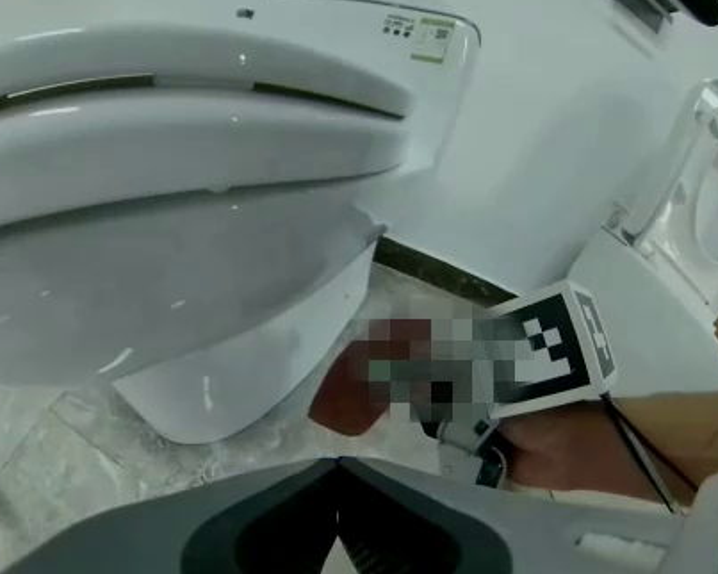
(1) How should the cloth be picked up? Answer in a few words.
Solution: Pinch a fold of it firmly
(2) Which is further off, the spot at pixel (540, 323) or the toilet at (129, 168)? Answer in JSON.
Solution: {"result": "spot at pixel (540, 323)"}
(3) Please give distance of the cloth at (339, 394) from the toilet at (129, 168). Use centimeters. Answer in JSON.
Solution: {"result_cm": 24.7}
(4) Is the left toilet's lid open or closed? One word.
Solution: Closed
(5) How far off is the spot at pixel (531, 213) from whoever took this picture? Use centimeters. Answer in JSON.
Solution: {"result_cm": 71.8}
(6) Hey, which is nearer the camera, the spot at pixel (571, 485) or the cloth at (339, 394)? Answer in JSON.
Solution: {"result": "spot at pixel (571, 485)"}
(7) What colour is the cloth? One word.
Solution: Red
